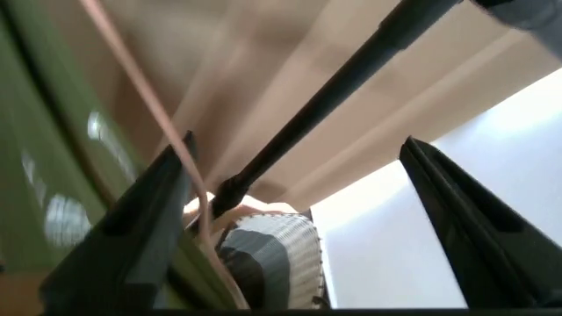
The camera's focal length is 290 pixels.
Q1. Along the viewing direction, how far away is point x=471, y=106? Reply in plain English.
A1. Point x=471, y=106 appears at a camera distance of 75.9 centimeters.

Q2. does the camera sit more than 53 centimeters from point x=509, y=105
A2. yes

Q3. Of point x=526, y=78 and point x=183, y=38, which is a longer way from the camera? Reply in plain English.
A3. Given point x=526, y=78 and point x=183, y=38, the farther one from the lens is point x=526, y=78.

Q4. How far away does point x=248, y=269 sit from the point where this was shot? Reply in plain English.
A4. Point x=248, y=269 has a depth from the camera of 101.9 centimeters.

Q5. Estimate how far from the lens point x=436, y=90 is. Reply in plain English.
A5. The picture puts point x=436, y=90 at a depth of 70.3 centimeters.

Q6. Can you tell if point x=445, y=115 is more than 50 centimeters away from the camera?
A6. yes

